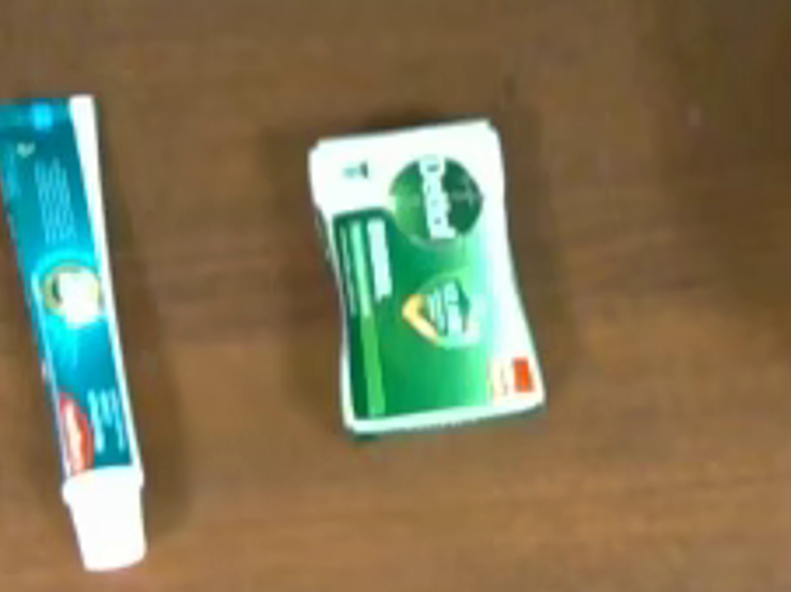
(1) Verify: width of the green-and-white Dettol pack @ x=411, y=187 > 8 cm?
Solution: no
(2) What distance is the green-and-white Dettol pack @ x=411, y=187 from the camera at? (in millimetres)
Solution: It's about 327 mm away.
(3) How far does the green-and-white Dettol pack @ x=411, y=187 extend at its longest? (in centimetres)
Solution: 8.8 cm, roughly.
